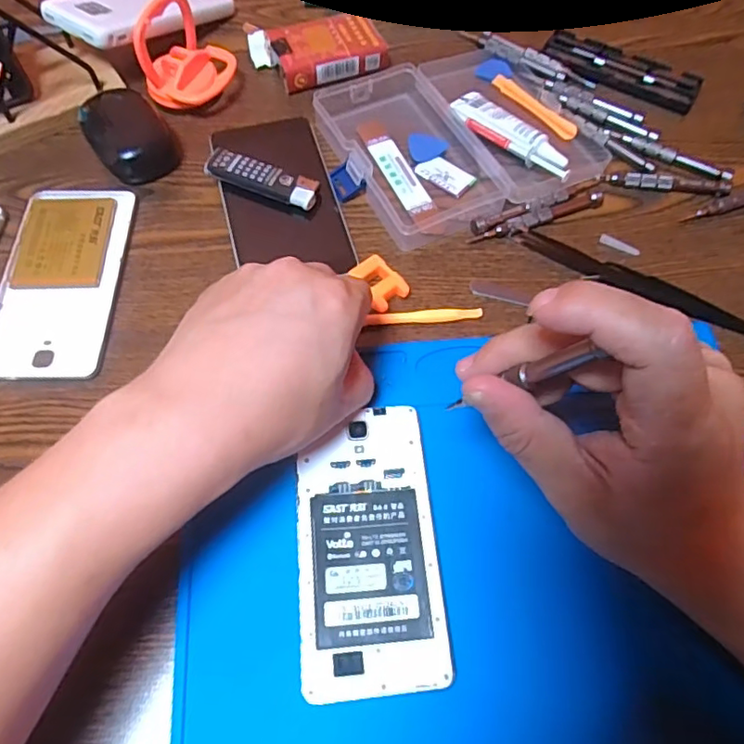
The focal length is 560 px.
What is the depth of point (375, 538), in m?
0.286
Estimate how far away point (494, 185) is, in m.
0.410
